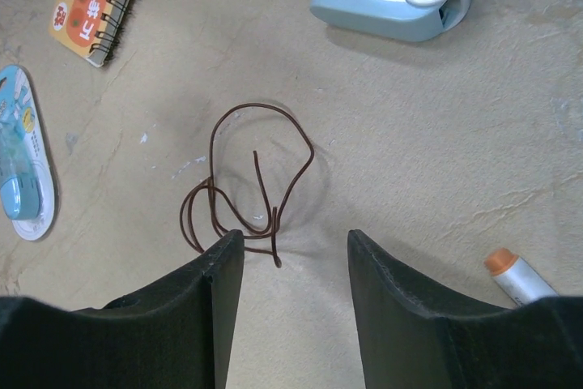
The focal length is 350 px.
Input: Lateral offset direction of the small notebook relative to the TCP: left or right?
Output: left
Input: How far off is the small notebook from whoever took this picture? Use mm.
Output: around 258mm
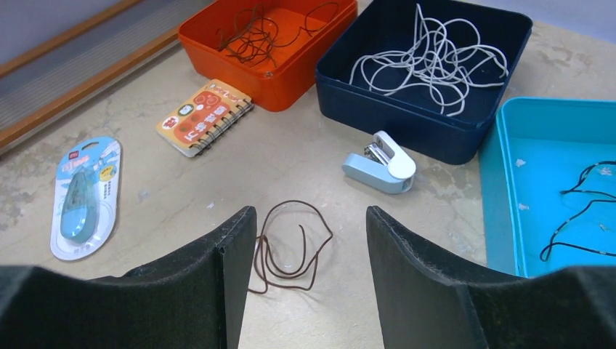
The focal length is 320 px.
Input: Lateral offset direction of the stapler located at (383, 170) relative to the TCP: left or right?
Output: right
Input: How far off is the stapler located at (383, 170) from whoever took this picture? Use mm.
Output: around 299mm
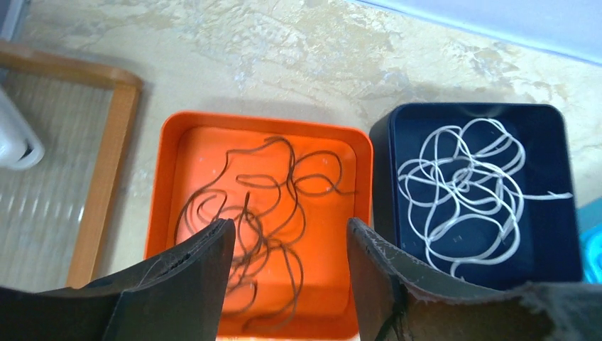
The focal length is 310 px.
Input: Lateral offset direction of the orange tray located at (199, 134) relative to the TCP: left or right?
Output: left
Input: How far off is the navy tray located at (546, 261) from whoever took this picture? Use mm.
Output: around 321mm
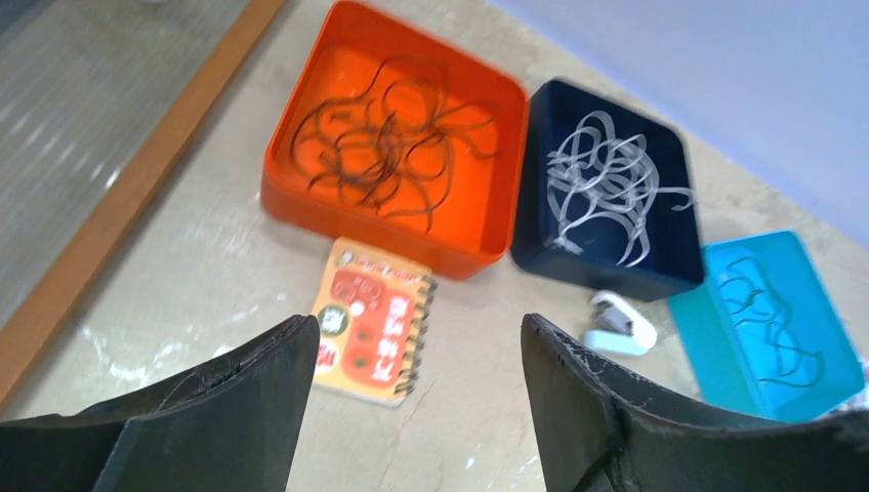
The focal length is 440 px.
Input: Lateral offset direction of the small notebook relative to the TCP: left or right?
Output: left
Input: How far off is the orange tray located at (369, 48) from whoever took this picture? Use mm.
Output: around 398mm
